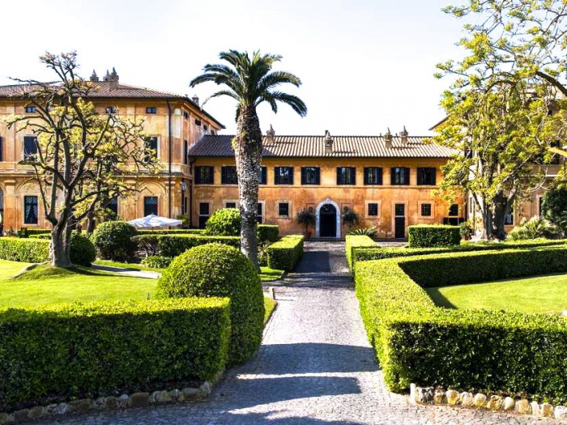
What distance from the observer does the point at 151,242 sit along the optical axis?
81.5ft

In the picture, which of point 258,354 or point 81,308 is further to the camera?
point 258,354

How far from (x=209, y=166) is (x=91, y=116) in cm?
1764

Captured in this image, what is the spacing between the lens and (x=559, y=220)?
1127 inches

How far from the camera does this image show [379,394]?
281 inches

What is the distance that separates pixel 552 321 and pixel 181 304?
526 centimetres

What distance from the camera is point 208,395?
7288 mm

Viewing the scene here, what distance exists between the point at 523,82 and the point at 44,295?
13461mm

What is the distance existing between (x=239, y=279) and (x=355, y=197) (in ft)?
101

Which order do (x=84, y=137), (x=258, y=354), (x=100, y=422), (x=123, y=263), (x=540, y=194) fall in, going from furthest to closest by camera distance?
(x=540, y=194)
(x=123, y=263)
(x=84, y=137)
(x=258, y=354)
(x=100, y=422)

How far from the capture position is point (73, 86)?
18809mm

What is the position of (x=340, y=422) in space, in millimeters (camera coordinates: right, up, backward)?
(682, -2505, -6188)

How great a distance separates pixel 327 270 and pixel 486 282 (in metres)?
6.70

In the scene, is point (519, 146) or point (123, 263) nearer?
point (519, 146)

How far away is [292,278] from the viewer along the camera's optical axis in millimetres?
19204

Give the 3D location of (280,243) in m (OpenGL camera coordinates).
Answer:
(-0.11, -1.36, -23.16)

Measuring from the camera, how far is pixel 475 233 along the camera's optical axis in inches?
1231

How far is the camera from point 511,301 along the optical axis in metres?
14.1

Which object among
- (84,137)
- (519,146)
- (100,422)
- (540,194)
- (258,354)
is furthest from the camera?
(540,194)

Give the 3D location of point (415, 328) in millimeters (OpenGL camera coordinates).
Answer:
(1778, -1555, -6904)

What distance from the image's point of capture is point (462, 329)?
6846 millimetres

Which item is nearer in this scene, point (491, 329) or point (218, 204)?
point (491, 329)

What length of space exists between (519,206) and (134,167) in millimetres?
25842
